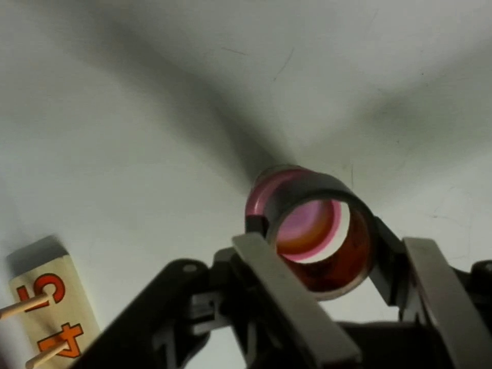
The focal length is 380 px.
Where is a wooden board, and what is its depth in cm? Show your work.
Location: (60, 321)
Edges: (24, 327), (88, 302)
Apparent size = sqrt((88 - 24)^2 + (327 - 302)^2) = 69 px
Actual size: about 5.7 cm
Distance from the camera = focal length * actual size / apparent size = 380 * 5.7 / 69 = 31.4 cm
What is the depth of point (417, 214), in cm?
29.0
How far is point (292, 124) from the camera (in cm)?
30.5
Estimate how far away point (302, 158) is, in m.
0.302
